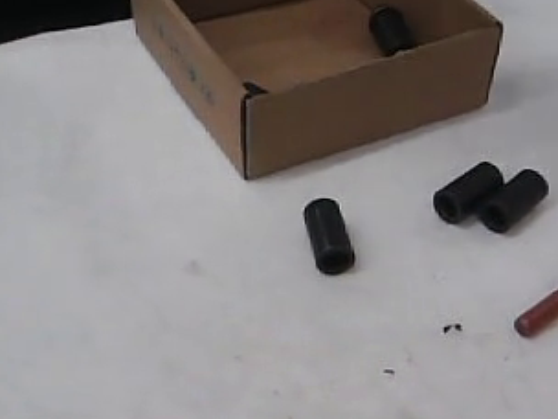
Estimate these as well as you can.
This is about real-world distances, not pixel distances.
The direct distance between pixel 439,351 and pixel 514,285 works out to 53 millimeters.
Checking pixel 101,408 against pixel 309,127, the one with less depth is pixel 101,408.
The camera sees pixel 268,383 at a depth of 350 millimeters.
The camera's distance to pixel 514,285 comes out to 390 millimeters.
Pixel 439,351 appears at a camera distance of 362 millimeters.
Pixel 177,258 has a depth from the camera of 401 millimeters.
